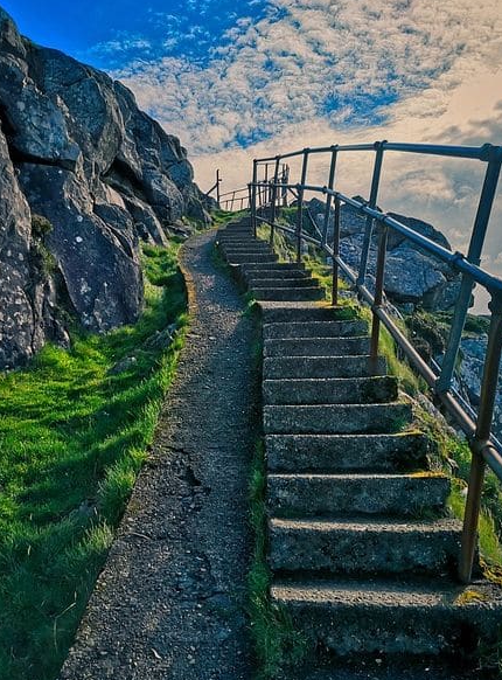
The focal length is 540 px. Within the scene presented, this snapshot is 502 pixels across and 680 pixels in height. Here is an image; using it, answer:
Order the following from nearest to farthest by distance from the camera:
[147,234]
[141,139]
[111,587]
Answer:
[111,587] → [147,234] → [141,139]

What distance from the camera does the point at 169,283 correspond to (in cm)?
1214

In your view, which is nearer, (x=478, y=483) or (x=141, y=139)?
(x=478, y=483)

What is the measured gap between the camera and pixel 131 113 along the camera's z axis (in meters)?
26.0

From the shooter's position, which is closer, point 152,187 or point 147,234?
point 147,234

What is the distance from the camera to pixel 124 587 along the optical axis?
3.09 metres

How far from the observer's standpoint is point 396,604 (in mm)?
2613

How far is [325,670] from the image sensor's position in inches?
99.4

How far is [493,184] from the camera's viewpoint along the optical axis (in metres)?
2.59

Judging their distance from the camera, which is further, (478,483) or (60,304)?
(60,304)

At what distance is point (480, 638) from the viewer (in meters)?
2.58

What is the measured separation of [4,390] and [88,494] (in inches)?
112

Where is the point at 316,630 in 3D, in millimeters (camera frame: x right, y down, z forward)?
(319, 1405, 2612)

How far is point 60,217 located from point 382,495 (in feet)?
25.0

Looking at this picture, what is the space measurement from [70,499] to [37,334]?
379cm

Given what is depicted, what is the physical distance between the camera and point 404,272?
22193 mm

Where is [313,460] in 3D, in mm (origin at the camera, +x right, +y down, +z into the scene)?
(427, 826, 3694)

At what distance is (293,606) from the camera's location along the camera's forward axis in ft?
8.67

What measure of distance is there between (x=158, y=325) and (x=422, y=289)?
15.3 m

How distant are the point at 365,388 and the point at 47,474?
3195 mm

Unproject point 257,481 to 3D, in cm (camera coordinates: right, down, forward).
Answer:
(5, 99, 377)

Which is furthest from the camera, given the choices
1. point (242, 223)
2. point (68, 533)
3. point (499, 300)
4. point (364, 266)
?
point (242, 223)

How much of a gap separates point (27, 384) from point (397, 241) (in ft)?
66.0
